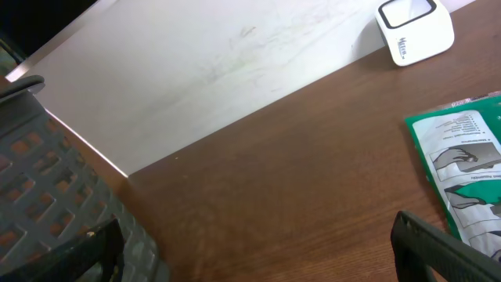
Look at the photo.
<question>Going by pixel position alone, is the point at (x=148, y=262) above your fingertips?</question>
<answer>no</answer>
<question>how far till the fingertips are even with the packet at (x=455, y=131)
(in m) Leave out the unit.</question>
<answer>0.171</answer>
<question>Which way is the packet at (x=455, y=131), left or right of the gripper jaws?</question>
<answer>right</answer>
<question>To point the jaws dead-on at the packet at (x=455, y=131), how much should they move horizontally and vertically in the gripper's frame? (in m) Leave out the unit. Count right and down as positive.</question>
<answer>0.214, 0.035</answer>
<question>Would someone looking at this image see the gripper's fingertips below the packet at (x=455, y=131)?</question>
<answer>yes</answer>
